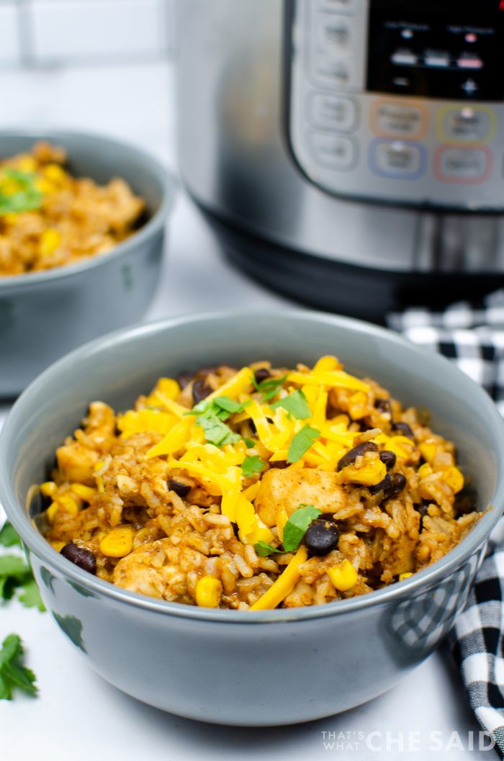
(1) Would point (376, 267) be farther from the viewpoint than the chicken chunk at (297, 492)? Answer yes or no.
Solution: Yes
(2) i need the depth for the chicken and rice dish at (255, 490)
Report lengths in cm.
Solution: 48.6 centimeters
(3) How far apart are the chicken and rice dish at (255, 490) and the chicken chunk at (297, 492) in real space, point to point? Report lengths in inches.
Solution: 0.6 inches
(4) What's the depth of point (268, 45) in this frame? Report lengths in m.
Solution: 0.602 meters
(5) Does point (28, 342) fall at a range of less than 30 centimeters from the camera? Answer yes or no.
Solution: No
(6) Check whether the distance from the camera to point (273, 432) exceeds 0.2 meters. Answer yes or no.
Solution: Yes
